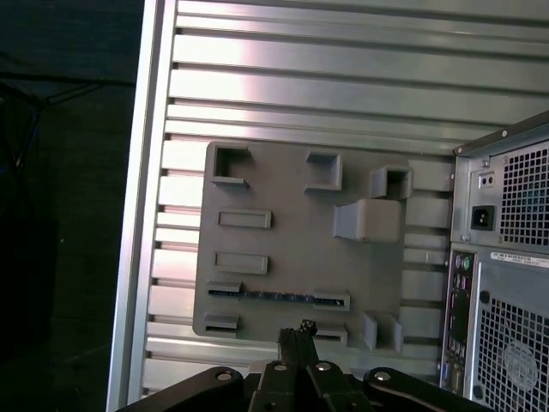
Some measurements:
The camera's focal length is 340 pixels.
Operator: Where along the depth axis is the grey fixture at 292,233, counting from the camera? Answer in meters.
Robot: 0.361 m.
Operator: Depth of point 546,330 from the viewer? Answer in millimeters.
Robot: 224 mm.
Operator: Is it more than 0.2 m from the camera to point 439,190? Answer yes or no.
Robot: Yes.
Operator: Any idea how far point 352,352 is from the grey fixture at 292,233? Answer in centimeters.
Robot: 14.3 cm.
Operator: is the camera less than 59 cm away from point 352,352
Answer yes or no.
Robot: Yes.
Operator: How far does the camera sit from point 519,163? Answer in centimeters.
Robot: 28.2 cm.
